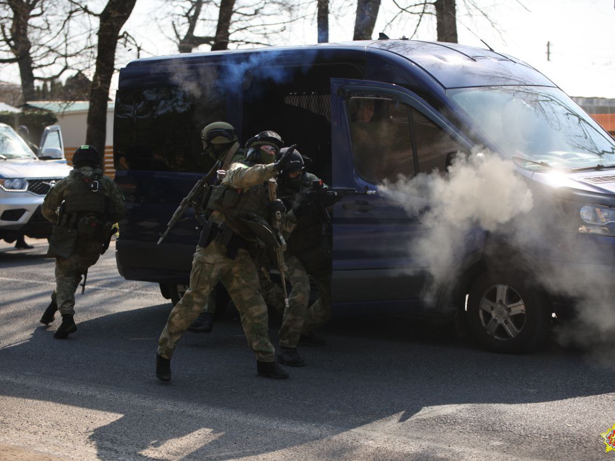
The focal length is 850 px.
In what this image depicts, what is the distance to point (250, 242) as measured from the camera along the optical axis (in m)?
5.75

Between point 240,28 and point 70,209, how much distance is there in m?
12.6

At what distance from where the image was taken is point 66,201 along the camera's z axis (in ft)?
24.4

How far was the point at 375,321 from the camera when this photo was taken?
7.91 metres

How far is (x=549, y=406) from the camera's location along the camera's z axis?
197 inches

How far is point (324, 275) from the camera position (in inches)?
256

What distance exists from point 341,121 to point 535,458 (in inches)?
127

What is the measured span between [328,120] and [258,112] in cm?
74

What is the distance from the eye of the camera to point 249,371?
615 cm

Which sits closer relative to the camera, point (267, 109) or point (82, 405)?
point (82, 405)

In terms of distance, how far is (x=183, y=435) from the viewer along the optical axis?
15.4 ft

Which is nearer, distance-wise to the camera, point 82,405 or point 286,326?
point 82,405

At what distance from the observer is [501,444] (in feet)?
14.3

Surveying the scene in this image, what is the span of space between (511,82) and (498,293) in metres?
1.80

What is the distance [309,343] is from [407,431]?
93.8 inches

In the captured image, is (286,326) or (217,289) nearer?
(286,326)

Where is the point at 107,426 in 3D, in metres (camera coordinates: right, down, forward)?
(-1.14, 1.12, 4.86)

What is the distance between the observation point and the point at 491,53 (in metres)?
7.41

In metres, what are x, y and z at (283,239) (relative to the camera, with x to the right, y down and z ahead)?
(-0.17, 0.06, 5.81)

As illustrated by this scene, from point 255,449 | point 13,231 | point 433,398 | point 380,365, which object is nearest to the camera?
point 255,449

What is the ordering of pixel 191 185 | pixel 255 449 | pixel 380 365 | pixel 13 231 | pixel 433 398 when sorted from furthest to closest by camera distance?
1. pixel 13 231
2. pixel 191 185
3. pixel 380 365
4. pixel 433 398
5. pixel 255 449

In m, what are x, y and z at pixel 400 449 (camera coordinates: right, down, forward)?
(0.47, 1.12, 4.34)

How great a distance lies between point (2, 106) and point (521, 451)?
37293mm
